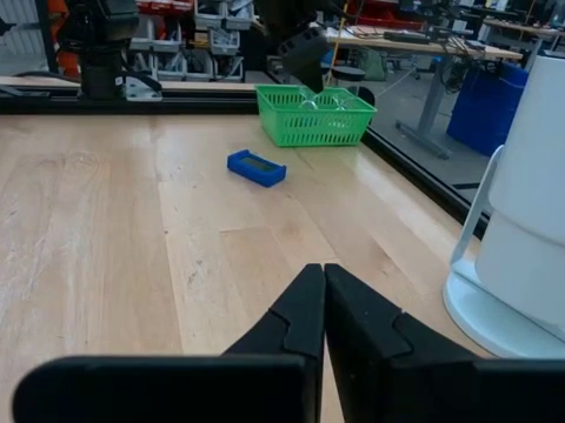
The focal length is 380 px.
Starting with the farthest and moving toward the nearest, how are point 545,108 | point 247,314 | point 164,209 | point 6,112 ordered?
point 6,112
point 164,209
point 247,314
point 545,108

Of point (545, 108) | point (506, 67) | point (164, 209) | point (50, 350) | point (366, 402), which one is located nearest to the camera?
point (366, 402)

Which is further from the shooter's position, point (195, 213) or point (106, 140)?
point (106, 140)

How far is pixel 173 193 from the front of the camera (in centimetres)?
39.3

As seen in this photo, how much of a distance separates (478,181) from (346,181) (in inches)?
90.80

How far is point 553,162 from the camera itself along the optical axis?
19.8 centimetres

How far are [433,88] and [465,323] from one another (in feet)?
9.336

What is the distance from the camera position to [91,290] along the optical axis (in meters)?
0.271

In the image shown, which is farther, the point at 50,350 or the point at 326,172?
the point at 326,172

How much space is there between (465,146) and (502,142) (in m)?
0.311

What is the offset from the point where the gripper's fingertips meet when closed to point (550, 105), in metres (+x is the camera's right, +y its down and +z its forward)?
(0.130, -0.075, 0.090)

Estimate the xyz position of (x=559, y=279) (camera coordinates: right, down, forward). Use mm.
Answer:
(163, 40, 222)

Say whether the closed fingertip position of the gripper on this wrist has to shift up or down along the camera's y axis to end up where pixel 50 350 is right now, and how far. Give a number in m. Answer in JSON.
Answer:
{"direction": "down", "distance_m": 0.065}

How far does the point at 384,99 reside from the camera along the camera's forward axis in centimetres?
375.2

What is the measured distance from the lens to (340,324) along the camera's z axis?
0.080 meters

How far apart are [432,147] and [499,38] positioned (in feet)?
7.629

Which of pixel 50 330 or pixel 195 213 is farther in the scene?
pixel 195 213

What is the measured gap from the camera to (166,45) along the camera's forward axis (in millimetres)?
1958

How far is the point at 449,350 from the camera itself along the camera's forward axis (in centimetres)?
5.8

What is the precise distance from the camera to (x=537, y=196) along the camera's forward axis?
20.9cm

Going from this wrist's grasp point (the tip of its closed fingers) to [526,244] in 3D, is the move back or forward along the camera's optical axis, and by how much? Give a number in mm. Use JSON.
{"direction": "forward", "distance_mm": 113}

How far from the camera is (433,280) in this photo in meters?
0.324

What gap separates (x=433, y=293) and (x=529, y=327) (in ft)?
0.226

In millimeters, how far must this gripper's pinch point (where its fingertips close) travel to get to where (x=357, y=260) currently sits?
234

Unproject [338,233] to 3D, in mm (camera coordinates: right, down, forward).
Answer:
(54, 21, 368)

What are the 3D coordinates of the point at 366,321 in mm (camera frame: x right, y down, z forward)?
(15, 20, 69)

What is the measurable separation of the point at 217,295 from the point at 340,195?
20.4 cm
